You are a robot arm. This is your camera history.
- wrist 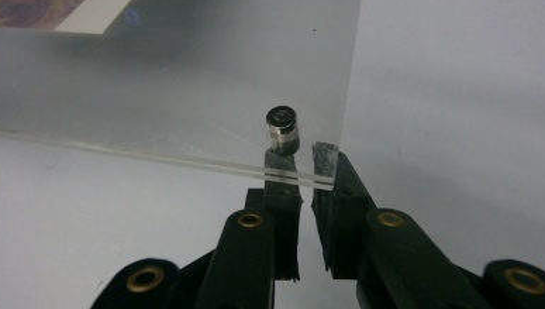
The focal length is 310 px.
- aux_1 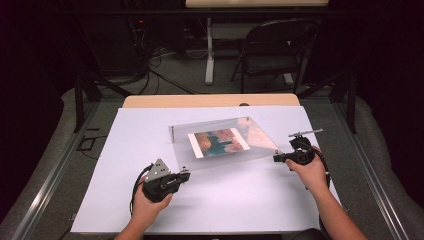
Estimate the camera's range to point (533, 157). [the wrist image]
124 millimetres

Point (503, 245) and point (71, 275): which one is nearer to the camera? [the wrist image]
point (503, 245)

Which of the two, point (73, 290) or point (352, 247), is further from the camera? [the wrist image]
point (73, 290)

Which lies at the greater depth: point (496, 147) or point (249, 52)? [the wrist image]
point (249, 52)

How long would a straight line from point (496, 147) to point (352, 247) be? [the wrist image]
98 millimetres

